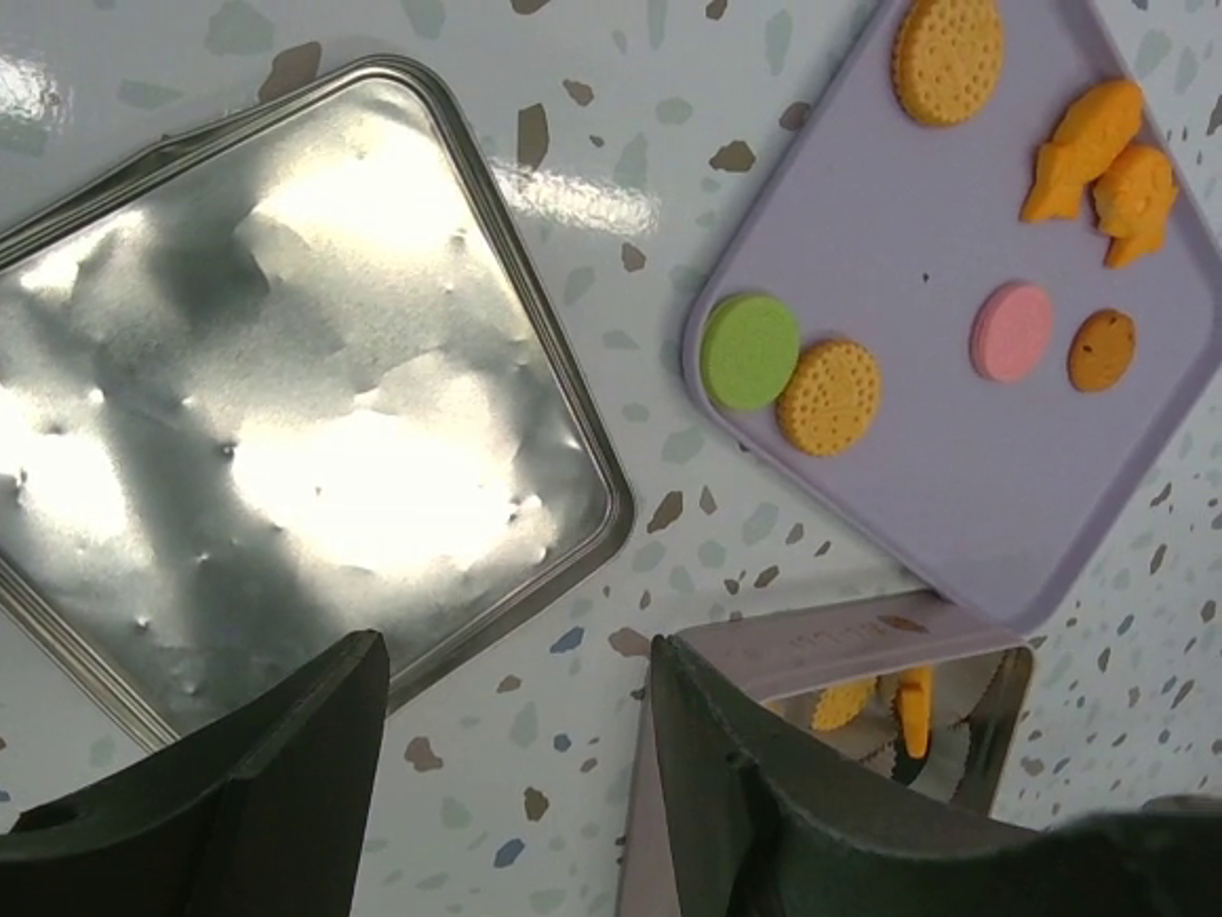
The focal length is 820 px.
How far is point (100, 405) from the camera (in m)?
0.23
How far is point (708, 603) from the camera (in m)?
0.36
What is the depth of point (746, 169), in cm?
29.6
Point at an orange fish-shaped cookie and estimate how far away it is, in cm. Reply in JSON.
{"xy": [1102, 121], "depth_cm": 33.7}
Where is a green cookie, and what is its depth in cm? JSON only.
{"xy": [751, 338], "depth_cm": 30.7}
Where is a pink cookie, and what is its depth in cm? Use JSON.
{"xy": [1014, 325], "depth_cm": 36.9}
